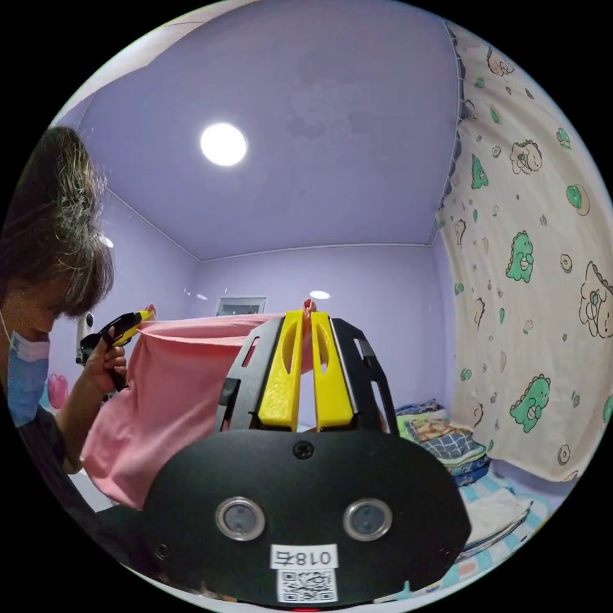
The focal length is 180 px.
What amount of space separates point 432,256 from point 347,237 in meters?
0.980

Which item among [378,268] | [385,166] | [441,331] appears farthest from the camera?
[378,268]

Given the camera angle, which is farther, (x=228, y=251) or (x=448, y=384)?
(x=228, y=251)

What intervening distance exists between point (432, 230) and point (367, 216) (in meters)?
0.718

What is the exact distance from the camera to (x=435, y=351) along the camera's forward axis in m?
1.403

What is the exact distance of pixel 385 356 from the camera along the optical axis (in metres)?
1.546

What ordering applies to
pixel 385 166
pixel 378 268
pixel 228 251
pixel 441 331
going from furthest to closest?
pixel 228 251, pixel 378 268, pixel 441 331, pixel 385 166

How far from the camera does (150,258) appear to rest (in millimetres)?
1904

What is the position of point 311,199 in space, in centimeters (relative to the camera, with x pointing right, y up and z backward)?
(2.5, 104.2, -147.9)

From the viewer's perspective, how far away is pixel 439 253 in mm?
1467

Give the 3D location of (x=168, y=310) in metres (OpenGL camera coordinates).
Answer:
(-2.134, 0.036, -2.250)

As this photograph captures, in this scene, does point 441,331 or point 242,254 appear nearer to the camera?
point 441,331

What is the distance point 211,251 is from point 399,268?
2614 mm

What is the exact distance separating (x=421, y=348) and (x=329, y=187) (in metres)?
1.657

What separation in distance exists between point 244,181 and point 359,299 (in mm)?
1581

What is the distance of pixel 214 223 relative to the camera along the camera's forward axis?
6.123ft

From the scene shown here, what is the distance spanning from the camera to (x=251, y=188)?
54.71 inches

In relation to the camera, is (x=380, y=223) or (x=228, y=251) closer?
(x=380, y=223)

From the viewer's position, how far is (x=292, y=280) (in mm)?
2061

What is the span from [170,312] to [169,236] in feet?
3.793

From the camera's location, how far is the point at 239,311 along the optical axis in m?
2.215

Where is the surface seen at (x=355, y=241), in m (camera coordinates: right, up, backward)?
(0.544, 0.810, -1.935)

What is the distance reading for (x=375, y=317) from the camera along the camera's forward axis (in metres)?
1.667
